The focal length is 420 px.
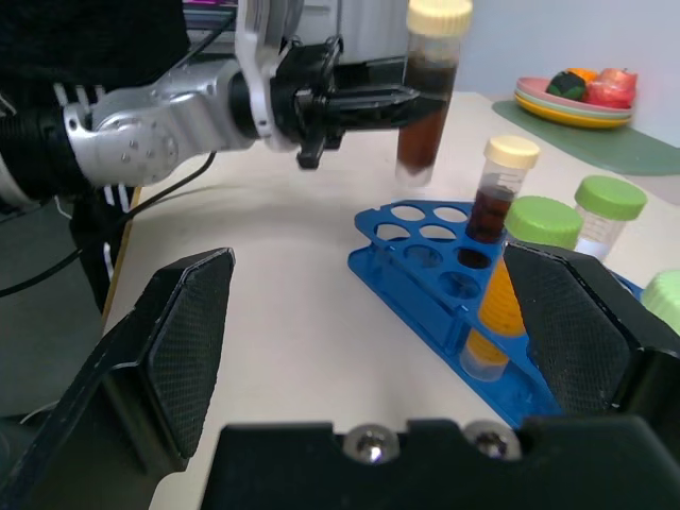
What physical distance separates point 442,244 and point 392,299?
0.052 m

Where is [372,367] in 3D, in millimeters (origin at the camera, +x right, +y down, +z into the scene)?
(23, 73, 266)

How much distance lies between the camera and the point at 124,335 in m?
0.064

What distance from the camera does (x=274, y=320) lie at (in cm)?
28.9

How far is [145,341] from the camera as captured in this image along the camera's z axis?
2.46 inches

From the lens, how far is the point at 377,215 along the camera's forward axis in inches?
12.74

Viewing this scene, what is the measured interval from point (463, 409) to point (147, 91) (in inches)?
11.25

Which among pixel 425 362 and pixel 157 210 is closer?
pixel 425 362

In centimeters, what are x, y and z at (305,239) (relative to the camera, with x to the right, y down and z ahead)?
(-2.7, -1.1, 36.8)

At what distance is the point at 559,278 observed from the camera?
0.079 meters

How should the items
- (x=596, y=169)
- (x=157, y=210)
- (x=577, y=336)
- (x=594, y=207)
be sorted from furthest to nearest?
(x=596, y=169), (x=157, y=210), (x=594, y=207), (x=577, y=336)

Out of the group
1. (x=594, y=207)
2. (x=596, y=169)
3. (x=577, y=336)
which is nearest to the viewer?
(x=577, y=336)

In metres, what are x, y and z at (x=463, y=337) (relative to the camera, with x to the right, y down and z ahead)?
(0.077, 0.052, 0.257)

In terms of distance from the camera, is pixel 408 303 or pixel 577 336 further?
pixel 408 303

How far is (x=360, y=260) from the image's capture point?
340 mm

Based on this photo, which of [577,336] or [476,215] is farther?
[476,215]

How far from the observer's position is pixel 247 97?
26.8 centimetres

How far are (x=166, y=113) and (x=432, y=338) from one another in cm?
22.6

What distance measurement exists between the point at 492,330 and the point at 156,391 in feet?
0.670

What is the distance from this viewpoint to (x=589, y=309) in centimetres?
7.1

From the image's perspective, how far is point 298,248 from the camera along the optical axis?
0.357m

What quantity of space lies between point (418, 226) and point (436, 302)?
0.240 ft

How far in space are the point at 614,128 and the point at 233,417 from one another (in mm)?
791
